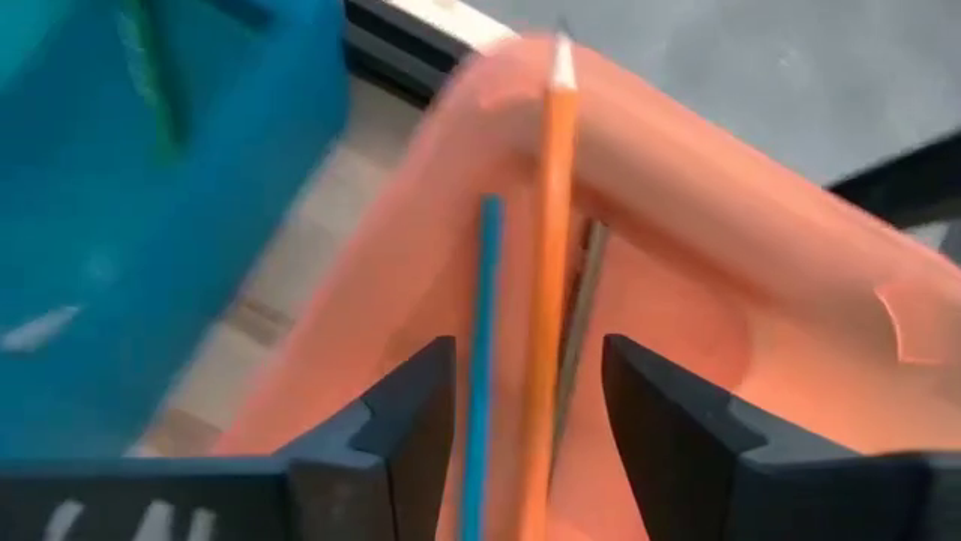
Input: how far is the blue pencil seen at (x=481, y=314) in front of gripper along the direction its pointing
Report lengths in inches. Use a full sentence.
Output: The gripper's remaining advance to be level with the blue pencil seen at (x=481, y=314) is 1.9 inches.
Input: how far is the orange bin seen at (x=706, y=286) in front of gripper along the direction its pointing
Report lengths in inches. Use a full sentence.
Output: The gripper's remaining advance to be level with the orange bin seen at (x=706, y=286) is 2.3 inches.
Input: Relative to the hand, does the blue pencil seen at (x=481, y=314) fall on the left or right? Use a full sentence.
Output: To reach the blue pencil seen at (x=481, y=314), the hand has to go left.
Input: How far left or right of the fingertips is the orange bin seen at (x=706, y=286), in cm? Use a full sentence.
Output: The off-center distance of the orange bin seen at (x=706, y=286) from the gripper centerline is 6.4 centimetres to the right.
